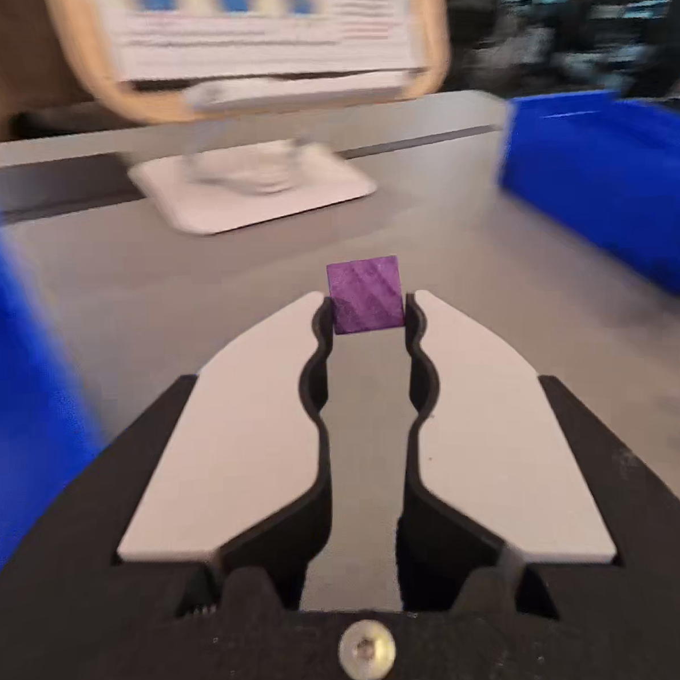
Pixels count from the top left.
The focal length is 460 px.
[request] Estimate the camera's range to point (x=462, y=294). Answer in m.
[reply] around 0.413 metres
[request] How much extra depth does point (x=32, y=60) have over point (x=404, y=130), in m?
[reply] around 0.736 metres
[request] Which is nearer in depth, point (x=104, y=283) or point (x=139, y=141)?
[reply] point (x=104, y=283)
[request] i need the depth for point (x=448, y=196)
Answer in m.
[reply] around 0.552 metres
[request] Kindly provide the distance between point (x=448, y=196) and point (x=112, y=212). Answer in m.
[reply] around 0.368 metres
